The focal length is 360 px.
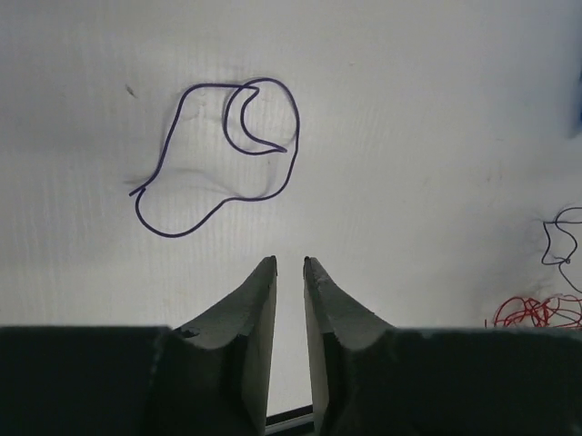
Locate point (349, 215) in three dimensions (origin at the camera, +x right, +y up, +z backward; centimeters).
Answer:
(4.3, 0.6, -27.6)

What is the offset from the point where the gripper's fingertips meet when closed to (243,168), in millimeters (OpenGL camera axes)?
(-30, 52, -77)

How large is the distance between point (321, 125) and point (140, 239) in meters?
0.136

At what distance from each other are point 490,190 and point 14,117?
360 millimetres

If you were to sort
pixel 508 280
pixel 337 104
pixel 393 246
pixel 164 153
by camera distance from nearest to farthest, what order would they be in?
pixel 164 153 < pixel 337 104 < pixel 393 246 < pixel 508 280

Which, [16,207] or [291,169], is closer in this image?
[16,207]

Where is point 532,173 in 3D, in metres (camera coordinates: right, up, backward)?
(0.238, 0.049, -0.351)

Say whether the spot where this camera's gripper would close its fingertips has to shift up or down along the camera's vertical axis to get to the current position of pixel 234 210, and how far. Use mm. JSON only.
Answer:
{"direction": "up", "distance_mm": 26}

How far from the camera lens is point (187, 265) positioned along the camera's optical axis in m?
0.236

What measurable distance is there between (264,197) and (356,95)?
9.2cm

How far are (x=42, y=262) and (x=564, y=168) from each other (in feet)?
1.525

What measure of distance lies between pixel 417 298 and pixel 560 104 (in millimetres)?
225

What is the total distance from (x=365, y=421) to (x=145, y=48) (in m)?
0.198

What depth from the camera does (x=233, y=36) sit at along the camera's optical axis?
19.5 centimetres

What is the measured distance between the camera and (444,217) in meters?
0.321

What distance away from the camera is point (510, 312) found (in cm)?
43.7

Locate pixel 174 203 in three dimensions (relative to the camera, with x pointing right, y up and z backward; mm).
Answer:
(-73, 12, -217)

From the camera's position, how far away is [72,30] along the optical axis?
16.6 cm

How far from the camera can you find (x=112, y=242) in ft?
0.690

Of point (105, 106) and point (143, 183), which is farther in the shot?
point (143, 183)

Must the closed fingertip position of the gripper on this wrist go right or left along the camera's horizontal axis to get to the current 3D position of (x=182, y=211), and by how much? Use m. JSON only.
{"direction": "left", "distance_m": 0.067}

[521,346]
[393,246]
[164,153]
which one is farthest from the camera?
[393,246]

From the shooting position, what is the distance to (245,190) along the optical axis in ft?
0.764

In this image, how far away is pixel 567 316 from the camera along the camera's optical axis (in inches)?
20.05

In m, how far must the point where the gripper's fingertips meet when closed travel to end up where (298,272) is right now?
0.128

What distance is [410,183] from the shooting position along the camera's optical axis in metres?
0.289
